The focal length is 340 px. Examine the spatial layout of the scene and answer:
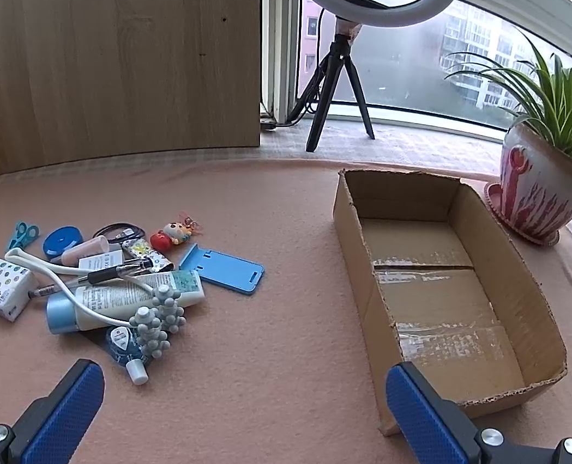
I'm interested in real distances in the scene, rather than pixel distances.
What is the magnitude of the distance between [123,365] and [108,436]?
61 millimetres

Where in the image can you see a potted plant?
(542, 199)

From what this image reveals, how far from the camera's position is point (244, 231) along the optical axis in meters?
0.371

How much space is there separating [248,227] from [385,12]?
0.369 m

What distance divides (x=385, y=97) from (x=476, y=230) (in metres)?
0.415

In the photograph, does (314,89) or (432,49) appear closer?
(314,89)

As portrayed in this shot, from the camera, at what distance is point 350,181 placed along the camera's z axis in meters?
0.367

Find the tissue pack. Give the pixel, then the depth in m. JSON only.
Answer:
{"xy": [1, 288], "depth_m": 0.243}

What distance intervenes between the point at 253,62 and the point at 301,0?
180 millimetres

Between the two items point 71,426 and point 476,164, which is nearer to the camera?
point 71,426

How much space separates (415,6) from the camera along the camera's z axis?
372 mm

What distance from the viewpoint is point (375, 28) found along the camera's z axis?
1.827 ft

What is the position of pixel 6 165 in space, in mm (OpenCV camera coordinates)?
(-508, -142, 458)

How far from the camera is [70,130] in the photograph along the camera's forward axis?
0.459m

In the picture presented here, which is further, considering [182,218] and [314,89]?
[314,89]

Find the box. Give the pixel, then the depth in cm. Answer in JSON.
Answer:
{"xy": [357, 269], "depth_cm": 29.5}

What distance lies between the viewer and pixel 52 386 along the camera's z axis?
208 millimetres

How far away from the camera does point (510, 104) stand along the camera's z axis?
2.200 feet

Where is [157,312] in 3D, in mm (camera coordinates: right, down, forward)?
(-95, 59, 232)

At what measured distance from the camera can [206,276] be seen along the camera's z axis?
1.021ft
